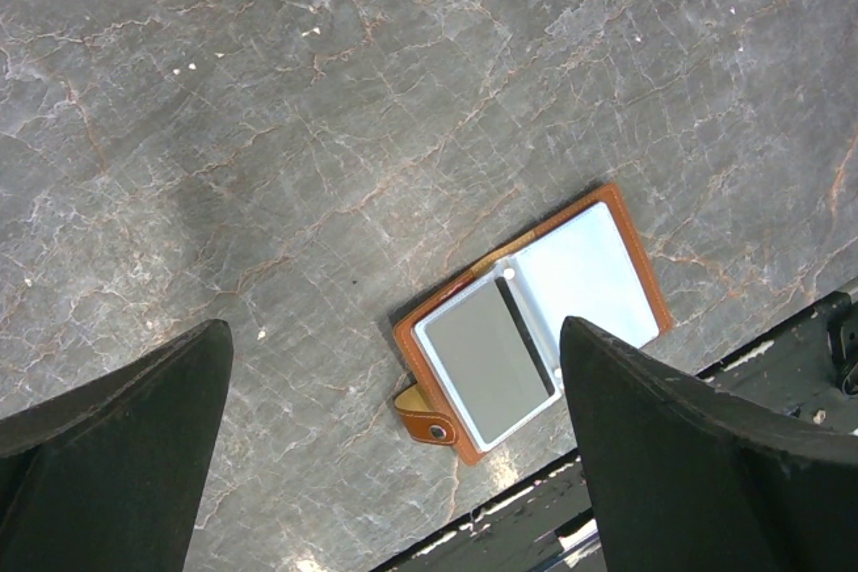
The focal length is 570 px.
> Determine how far the end effector tips are from the card holder located at (425, 411). I need it in centimeters.
17.9 cm
